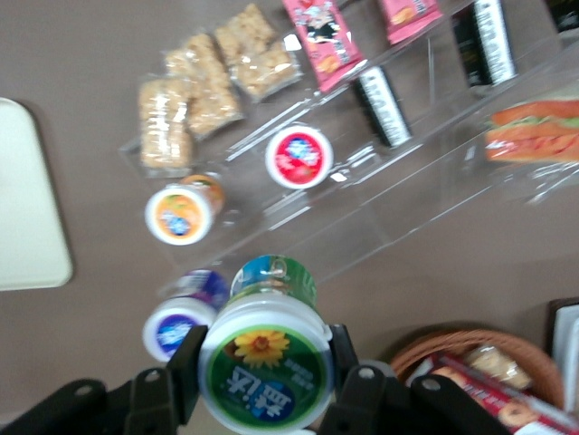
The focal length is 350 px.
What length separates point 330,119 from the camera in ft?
1.497

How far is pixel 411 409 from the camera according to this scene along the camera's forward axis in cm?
9.6

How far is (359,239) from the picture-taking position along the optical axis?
0.504m

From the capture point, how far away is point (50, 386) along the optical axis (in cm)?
57.2

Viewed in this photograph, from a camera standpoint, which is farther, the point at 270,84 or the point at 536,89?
the point at 270,84

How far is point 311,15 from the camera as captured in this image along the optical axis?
36.7 centimetres

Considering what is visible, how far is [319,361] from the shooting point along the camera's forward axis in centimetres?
13.2

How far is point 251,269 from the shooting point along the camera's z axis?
19.1cm

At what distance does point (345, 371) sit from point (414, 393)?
0.073ft

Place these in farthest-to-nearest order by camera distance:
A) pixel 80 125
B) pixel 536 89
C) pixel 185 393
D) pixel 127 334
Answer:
pixel 127 334
pixel 80 125
pixel 536 89
pixel 185 393

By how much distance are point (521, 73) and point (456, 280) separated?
1.017ft

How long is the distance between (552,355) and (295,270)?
0.558m

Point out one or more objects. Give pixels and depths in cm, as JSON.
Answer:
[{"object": "green gum", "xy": [264, 363], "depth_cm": 13.2}, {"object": "blue-lidded bottle", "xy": [178, 324], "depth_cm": 27.8}]

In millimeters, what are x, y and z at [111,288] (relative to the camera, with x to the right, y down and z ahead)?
(-275, 107, 525)

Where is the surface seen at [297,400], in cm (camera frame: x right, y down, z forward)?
(0.1, 7.1, 13.5)

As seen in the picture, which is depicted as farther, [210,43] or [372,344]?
[372,344]

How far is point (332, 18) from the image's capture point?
36.8 centimetres

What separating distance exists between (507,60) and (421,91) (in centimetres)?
14.6
